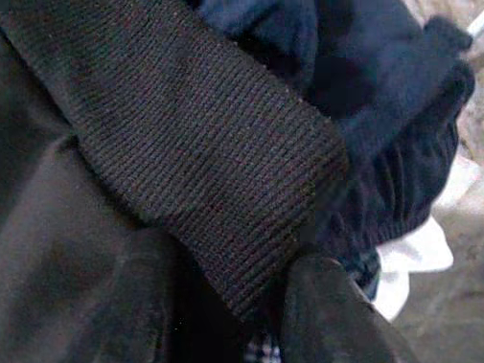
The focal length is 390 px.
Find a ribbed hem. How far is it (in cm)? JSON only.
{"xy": [204, 145], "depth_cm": 9.2}
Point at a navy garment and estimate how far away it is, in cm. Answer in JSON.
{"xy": [389, 78], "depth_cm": 11.0}
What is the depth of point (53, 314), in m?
0.10
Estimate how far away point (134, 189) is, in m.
0.10
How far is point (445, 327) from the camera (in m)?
0.65
